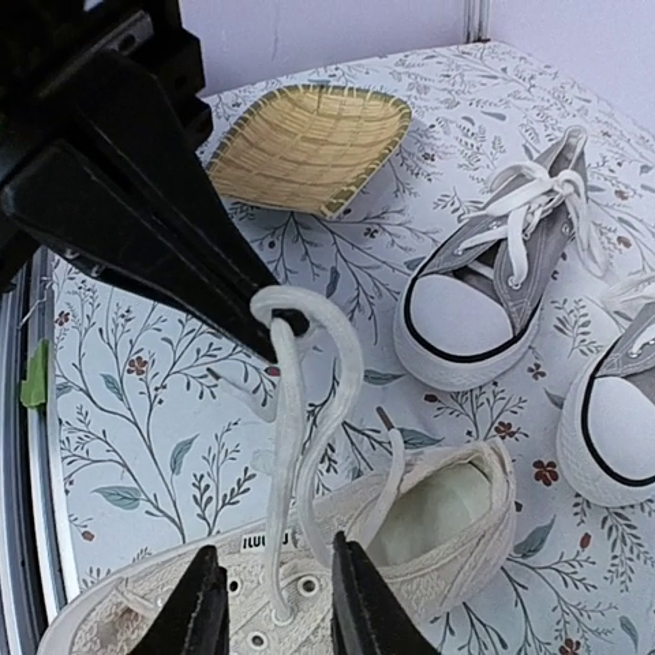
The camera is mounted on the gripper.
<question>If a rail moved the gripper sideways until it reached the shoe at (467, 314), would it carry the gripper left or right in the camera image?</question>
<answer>right</answer>
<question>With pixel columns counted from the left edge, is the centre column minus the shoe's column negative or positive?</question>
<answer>negative</answer>
